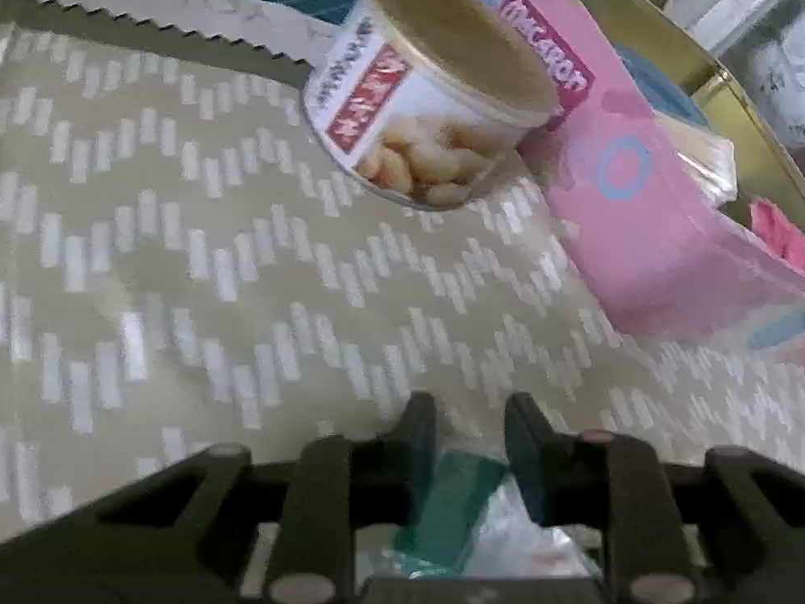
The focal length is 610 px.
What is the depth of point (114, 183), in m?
0.140
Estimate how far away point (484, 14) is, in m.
0.232
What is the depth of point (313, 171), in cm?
19.4
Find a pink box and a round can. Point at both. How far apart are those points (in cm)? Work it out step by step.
Pink box: pixel (668, 264), depth ≈ 22.9 cm
Round can: pixel (423, 91), depth ≈ 18.3 cm
Offset across the image ≈ 10.5 cm
Depth offset = 22.9 - 18.3 = 4.6 cm
Straight-line distance = sqrt(offset across the image^2 + depth offset^2) = sqrt(10.5^2 + 4.6^2) = 11.5 cm
